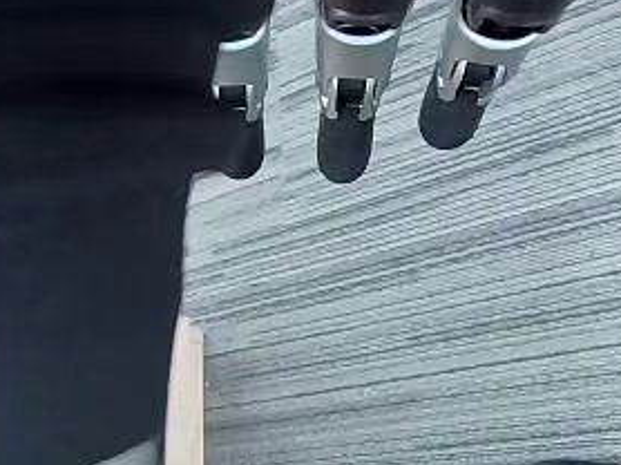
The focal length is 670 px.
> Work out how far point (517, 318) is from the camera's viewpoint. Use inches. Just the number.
24.7
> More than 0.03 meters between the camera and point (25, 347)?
Yes.
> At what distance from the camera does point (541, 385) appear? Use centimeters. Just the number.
60.0
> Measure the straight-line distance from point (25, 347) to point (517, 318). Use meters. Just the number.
0.619
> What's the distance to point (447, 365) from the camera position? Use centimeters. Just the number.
64.4
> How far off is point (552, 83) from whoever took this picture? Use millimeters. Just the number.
690
